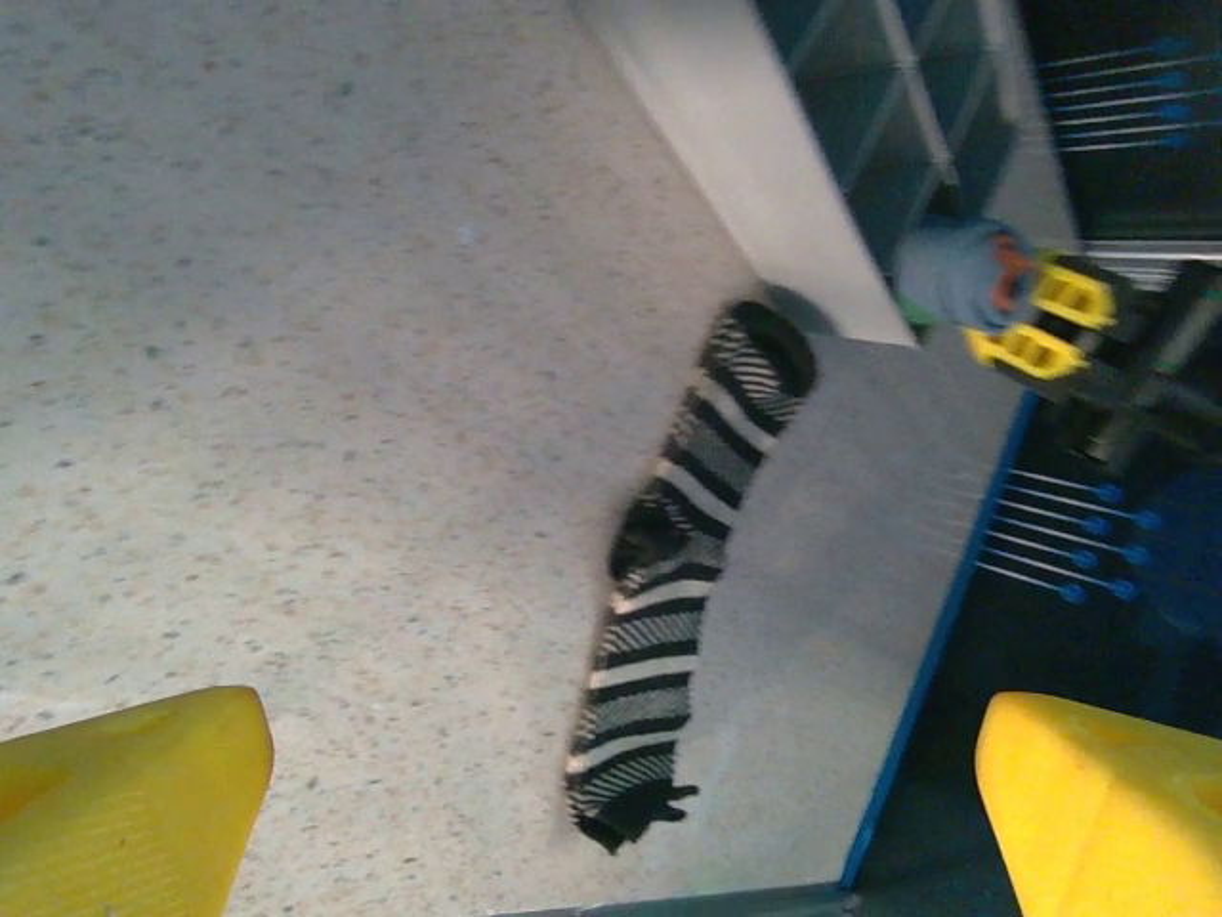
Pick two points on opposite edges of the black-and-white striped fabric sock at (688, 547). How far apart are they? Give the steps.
Real size ≈ 29.9 cm
Endpoints: (602, 845), (760, 304)
Size in the image = √((760 - 602)² + (845 - 304)²) = 564 px
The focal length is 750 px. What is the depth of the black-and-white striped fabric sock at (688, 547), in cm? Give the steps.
Distance = focal length · real size / size in the image = 750 · 29.9 / 564 = 39.8 cm
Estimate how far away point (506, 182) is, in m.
0.294
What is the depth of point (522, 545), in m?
0.341
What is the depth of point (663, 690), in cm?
42.3
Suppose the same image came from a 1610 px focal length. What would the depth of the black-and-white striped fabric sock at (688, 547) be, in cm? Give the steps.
Distance = focal length · real size / size in the image = 1610 · 29.9 / 564 = 85.4 cm
